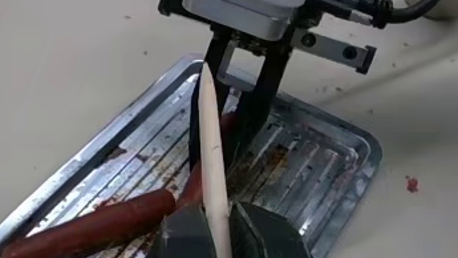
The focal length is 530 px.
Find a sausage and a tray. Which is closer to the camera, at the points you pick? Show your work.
Sausage: pixel (92, 232), depth ≈ 24.0 cm
Tray: pixel (309, 165), depth ≈ 28.2 cm
Depths: 24.0 < 28.2
Answer: sausage
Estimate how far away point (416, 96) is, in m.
0.32
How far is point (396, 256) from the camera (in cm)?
24.5
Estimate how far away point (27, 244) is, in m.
0.23
